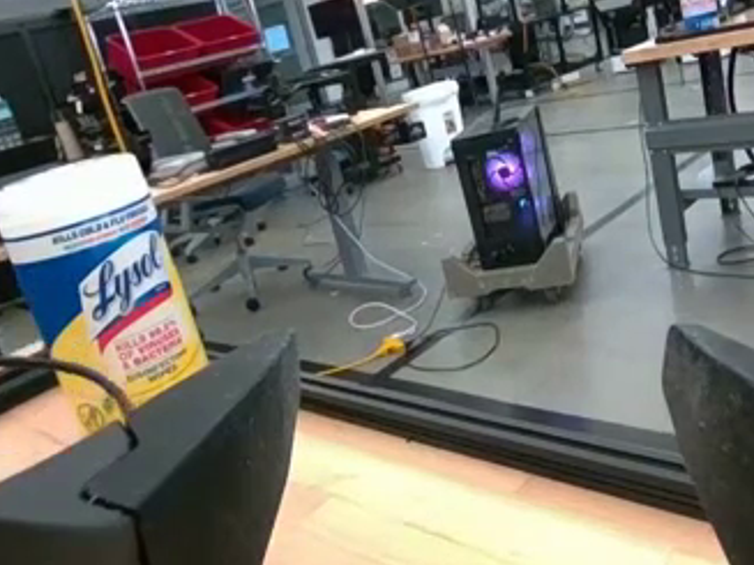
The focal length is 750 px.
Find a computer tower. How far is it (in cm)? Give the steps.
Pixel: (503, 164)
Edge pixels: (495, 129), (526, 263)
Apparent size = √((526 − 495)² + (263 − 129)²) = 138 px
Physical size ≈ 47.8 cm
Depth = focal length × physical size / apparent size = 750 × 47.8 / 138 = 259.8 cm
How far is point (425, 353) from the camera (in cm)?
247.6
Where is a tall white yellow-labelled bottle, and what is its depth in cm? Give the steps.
Pixel: (77, 220)
Edge pixels: (30, 307), (170, 260)
Apparent size = √((170 − 30)² + (307 − 260)²) = 148 px
Physical size ≈ 9.8 cm
Depth = focal length × physical size / apparent size = 750 × 9.8 / 148 = 49.7 cm
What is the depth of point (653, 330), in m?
2.231
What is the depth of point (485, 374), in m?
2.239
